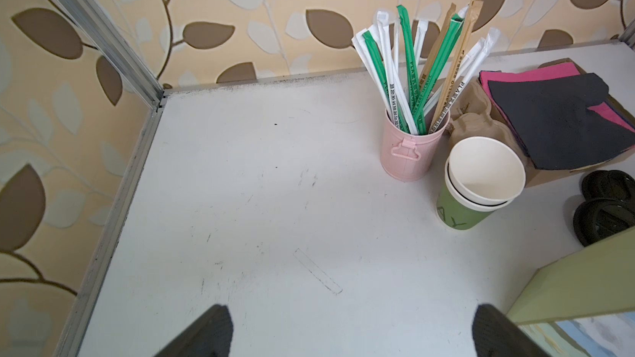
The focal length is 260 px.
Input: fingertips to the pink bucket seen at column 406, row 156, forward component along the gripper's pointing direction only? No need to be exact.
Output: Only counting the approach direction, the pink bucket seen at column 406, row 156 is forward of the fingertip plane by 30 cm.
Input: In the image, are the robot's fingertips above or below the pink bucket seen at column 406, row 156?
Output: In the image, the robot's fingertips are below the pink bucket seen at column 406, row 156.
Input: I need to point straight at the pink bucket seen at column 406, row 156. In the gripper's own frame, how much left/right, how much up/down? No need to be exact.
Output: Aligning the claw with the pink bucket seen at column 406, row 156 in the gripper frame takes 8 cm right and 6 cm down.
